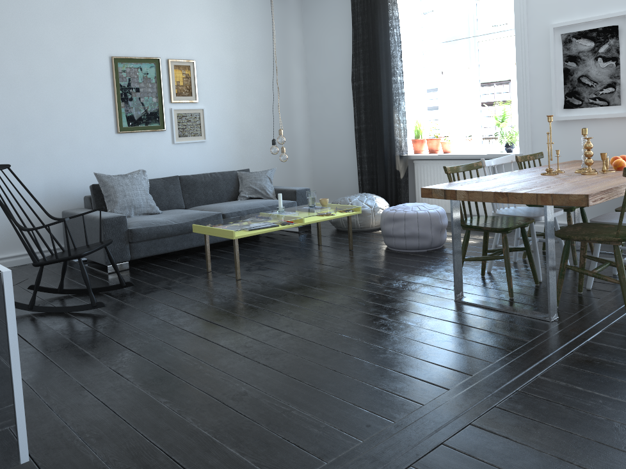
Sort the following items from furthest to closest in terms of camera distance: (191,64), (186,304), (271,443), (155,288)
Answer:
(191,64) → (155,288) → (186,304) → (271,443)

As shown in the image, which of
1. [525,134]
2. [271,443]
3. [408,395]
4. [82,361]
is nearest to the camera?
[271,443]

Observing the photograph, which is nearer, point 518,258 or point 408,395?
point 408,395

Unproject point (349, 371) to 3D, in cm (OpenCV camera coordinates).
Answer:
(17, 62, 267)

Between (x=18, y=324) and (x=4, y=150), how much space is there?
2.33m

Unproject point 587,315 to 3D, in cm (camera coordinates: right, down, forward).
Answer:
(151, 44, 318)

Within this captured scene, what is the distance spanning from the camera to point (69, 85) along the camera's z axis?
5.56 m

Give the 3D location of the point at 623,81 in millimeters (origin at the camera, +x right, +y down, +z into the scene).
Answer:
(2659, -1303, 4686)

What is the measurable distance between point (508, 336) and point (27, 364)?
2.47 meters

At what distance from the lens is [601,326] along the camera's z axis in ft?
9.86

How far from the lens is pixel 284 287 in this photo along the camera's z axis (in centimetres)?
411

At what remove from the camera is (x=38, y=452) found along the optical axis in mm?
2168

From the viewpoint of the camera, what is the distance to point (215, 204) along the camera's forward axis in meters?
6.13

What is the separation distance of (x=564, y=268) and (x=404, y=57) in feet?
13.3

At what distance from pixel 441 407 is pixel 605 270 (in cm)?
239

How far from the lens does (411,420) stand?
7.24 ft

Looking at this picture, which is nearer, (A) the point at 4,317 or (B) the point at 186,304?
(A) the point at 4,317

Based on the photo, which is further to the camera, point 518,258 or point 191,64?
point 191,64

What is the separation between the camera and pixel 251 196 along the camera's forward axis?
6.41m

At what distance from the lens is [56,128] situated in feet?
18.1

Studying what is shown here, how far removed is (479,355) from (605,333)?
709 millimetres

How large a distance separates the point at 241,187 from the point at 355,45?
7.30ft

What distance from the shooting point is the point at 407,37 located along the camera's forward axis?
21.7 ft
